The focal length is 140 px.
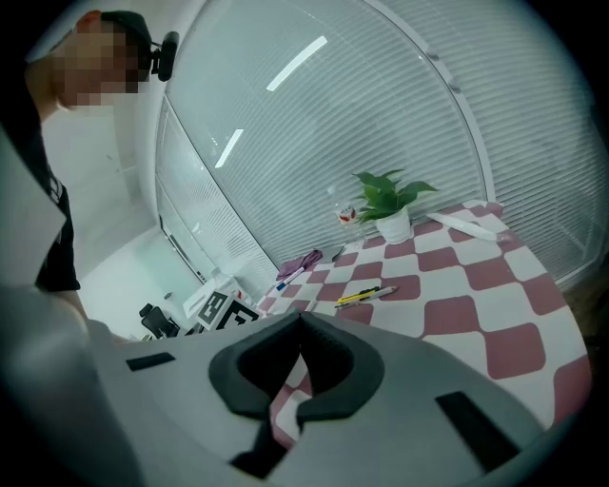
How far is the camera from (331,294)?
369mm

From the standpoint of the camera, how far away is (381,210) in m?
0.33

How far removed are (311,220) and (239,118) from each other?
59.0cm

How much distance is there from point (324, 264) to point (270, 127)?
23.30 inches

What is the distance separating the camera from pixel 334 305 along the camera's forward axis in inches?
12.81

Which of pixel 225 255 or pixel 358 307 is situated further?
pixel 225 255

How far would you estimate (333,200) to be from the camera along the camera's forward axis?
0.46m

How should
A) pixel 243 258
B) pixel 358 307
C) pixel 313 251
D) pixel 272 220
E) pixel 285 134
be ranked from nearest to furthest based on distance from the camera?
1. pixel 358 307
2. pixel 285 134
3. pixel 313 251
4. pixel 272 220
5. pixel 243 258

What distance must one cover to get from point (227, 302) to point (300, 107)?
61.5 cm

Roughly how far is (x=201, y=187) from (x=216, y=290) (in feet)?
3.33

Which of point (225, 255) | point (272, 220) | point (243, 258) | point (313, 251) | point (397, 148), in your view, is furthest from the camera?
point (225, 255)

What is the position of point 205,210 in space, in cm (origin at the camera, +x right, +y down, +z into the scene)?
(-79.3, -24.6, 103.7)

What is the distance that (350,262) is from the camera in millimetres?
448

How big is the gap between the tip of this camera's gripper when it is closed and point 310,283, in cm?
38.1

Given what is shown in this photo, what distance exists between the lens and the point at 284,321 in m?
0.09

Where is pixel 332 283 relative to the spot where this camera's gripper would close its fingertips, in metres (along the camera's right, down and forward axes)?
(0.098, 0.075, 0.301)

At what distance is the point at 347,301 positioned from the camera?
0.31 m

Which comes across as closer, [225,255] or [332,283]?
[332,283]

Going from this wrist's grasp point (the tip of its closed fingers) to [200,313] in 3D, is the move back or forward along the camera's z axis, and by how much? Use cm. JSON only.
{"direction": "forward", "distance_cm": 8.7}

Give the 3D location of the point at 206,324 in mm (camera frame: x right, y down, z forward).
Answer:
(-137, 122, 168)

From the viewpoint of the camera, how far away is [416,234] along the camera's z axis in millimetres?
348

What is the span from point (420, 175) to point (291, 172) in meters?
0.47

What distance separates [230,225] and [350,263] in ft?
2.82

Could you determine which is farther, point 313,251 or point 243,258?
point 243,258

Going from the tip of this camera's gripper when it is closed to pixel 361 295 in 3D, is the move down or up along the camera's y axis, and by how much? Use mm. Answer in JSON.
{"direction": "down", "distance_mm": 69}

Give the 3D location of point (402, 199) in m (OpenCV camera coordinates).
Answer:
(0.258, -0.106, 0.318)

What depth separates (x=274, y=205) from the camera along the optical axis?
27.54 inches
